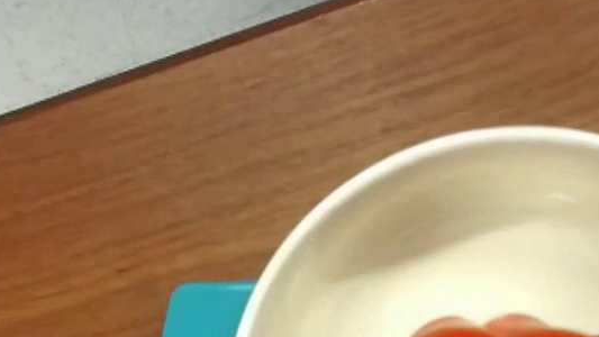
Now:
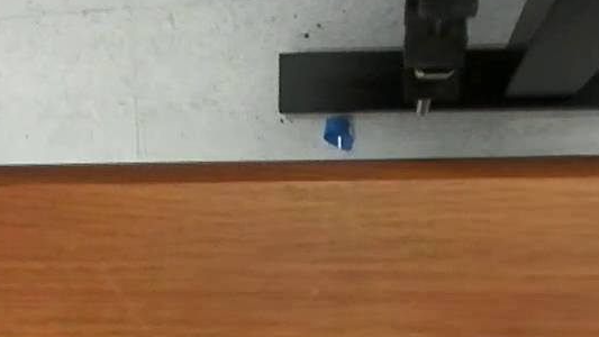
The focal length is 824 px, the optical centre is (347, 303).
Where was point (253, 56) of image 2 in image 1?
hidden
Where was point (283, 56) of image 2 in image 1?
hidden
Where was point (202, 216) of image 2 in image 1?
[234, 83]
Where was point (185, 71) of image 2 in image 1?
hidden
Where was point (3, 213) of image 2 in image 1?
[29, 149]
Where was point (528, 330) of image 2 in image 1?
out of view
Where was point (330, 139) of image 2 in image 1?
hidden
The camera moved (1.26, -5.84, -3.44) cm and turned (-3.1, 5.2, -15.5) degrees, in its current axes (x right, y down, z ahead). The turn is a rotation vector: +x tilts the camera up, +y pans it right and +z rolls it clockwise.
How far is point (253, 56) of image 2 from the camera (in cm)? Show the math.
Same point in image 1: hidden, so can't triangulate
Depth by eye ≈ 99.0 cm
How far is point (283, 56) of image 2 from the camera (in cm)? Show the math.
Same point in image 1: hidden, so can't triangulate
Depth by eye ≈ 97.2 cm
